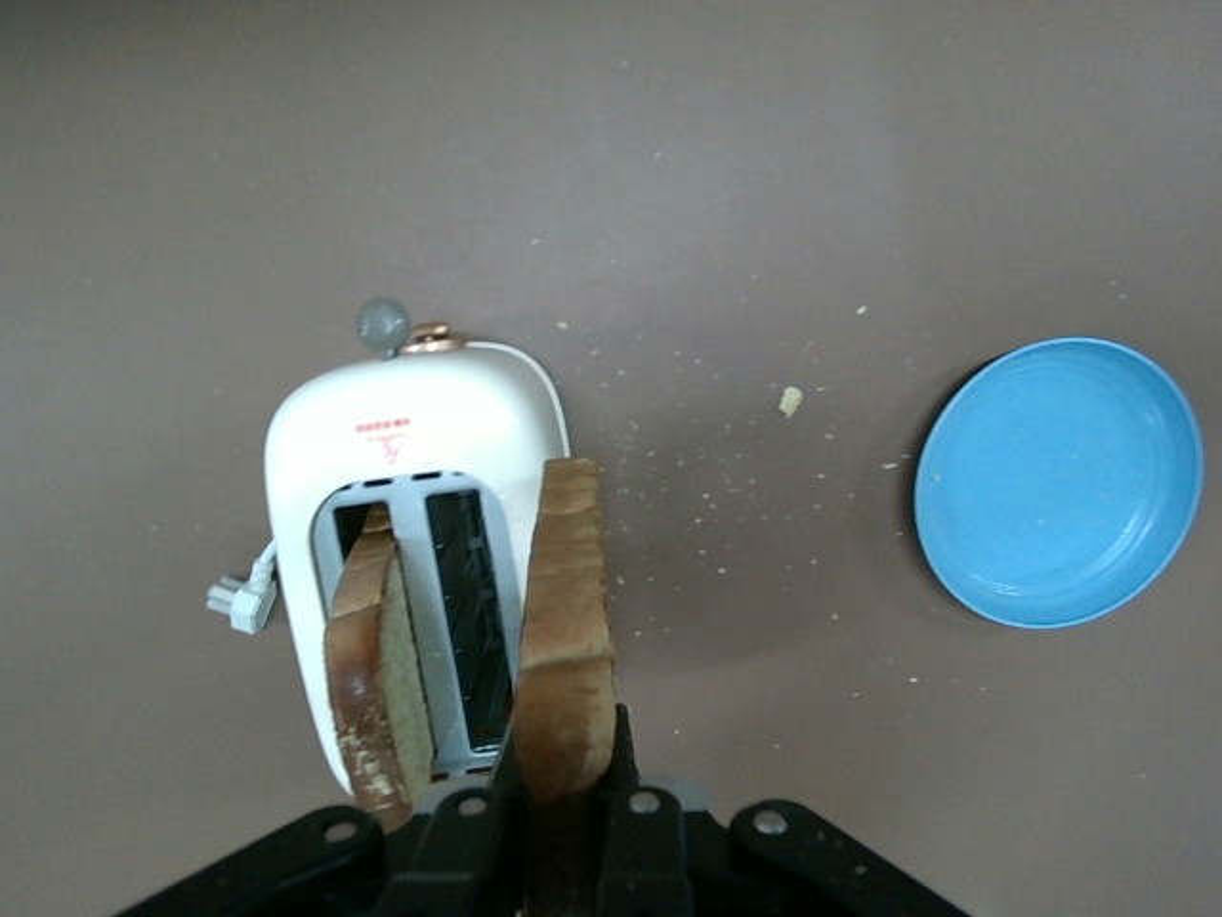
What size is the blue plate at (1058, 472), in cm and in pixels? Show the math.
Physical size ≈ 19.7 cm
Opposite edges: (950, 591), (1166, 375)
Size in pixels = √((1166 − 950)² + (591 − 375)²) = 305 px
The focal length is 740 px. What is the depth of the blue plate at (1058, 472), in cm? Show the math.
Depth = focal length × physical size / size in pixels = 740 × 19.7 / 305 = 47.8 cm
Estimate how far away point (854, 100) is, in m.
0.461
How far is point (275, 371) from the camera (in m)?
0.471
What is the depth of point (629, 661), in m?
0.520
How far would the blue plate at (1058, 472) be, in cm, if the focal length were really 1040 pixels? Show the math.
Depth = focal length × physical size / size in pixels = 1040 × 19.7 / 305 = 67.2 cm
